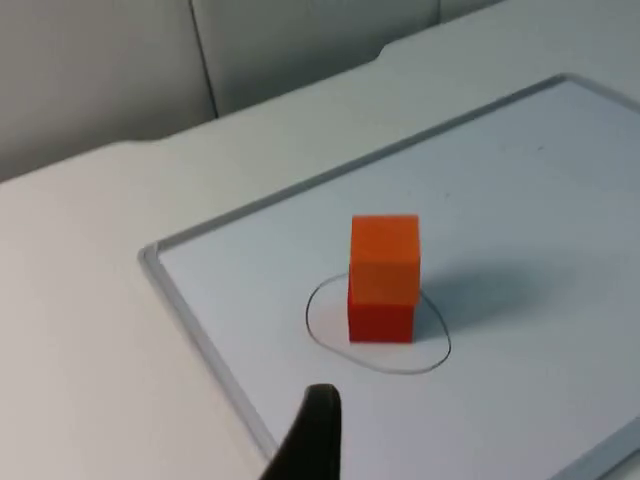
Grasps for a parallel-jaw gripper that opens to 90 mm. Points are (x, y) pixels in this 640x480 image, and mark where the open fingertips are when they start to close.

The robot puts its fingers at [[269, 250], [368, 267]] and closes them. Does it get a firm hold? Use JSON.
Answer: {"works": false, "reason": "finger_hits_object"}

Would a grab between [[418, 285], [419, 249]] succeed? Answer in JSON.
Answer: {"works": false, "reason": "too_narrow"}

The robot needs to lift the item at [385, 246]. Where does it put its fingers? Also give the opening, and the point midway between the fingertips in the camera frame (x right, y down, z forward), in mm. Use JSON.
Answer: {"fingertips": [[338, 265], [434, 265]], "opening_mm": 71, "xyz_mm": [47, 11, 458]}

